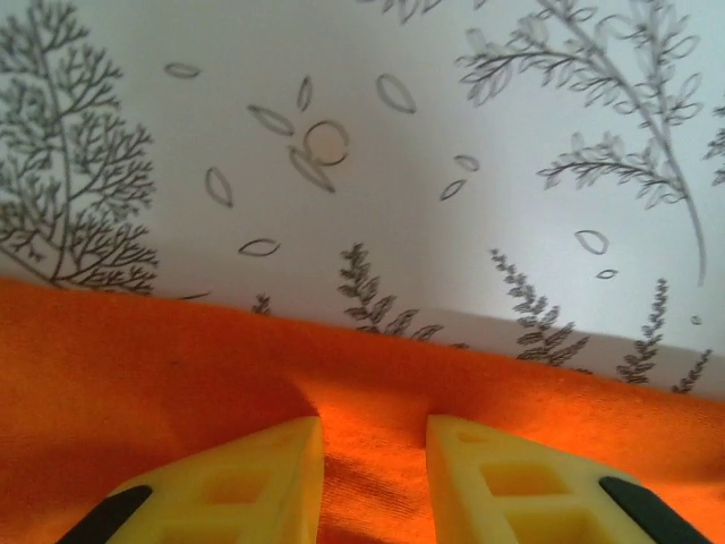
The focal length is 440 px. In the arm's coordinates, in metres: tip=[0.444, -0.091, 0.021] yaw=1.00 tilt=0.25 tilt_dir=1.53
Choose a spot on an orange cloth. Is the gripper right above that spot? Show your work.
Orange cloth: pixel (119, 385)
Going straight down, the gripper lands at: (374, 434)
Error right in the image ≈ -0.045 m
Error up in the image ≈ 0.021 m
Image right, in the arm's axes = (cos(yaw), sin(yaw)) = (cos(1.00), sin(1.00)) = (0.540, 0.841)
Image up, in the arm's axes = (-sin(yaw), cos(yaw)) = (-0.841, 0.540)
Move = error right * image right + error up * image up = -0.045 * (0.540, 0.841) + 0.021 * (-0.841, 0.540) = (-0.042, -0.027) m
Target = tip + move = (0.444, -0.091) + (-0.042, -0.027) = (0.402, -0.118) m
Distance to move = sqrt((-0.042)^2 + (-0.027)^2) = 0.050 m
Lined up (within 0.02 m)? 0.050 >= 0.02, so no
